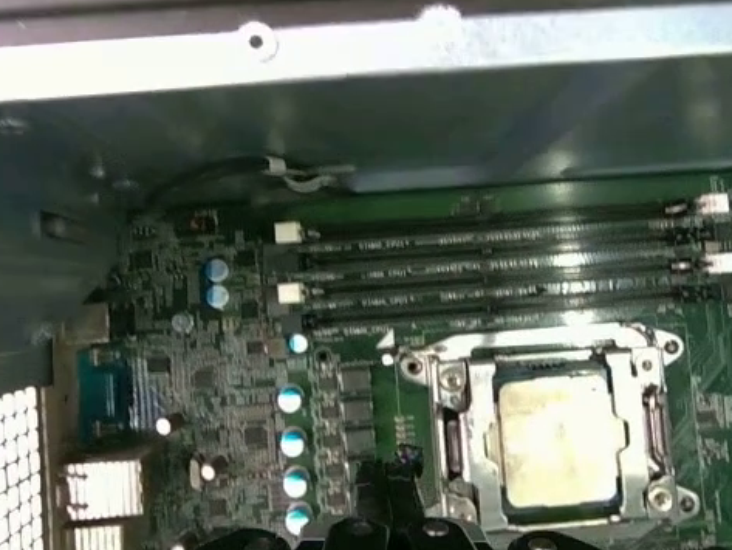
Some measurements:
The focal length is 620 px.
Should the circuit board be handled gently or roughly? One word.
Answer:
Gently
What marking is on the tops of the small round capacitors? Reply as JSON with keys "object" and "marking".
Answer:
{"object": "capacitors", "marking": "blue section on a silver top"}
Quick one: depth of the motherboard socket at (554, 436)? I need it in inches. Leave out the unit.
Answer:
8.6
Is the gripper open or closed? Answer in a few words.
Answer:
It looks closed
